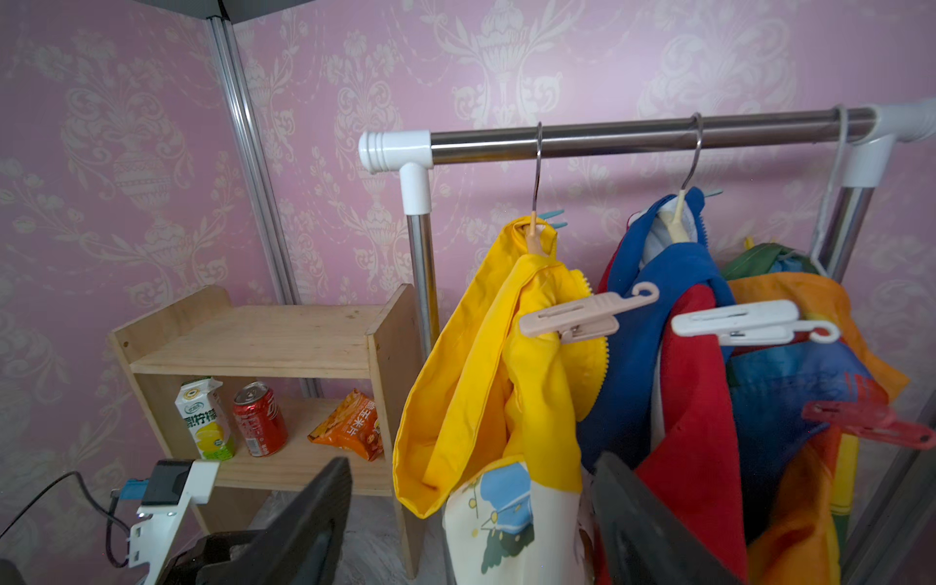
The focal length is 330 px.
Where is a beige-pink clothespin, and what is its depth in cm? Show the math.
Location: (582, 317)
Opposite edges: (525, 335), (655, 301)
Apparent size = √((655 - 525)² + (335 - 301)²) = 134 px
Real size ≈ 7.6 cm
Distance from the camera = focal length · real size / apparent size = 330 · 7.6 / 134 = 18.7 cm
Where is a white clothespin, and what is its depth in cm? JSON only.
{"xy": [744, 323], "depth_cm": 19.2}
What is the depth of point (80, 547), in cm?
57.2
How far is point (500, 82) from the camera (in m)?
0.512
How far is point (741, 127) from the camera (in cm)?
22.4
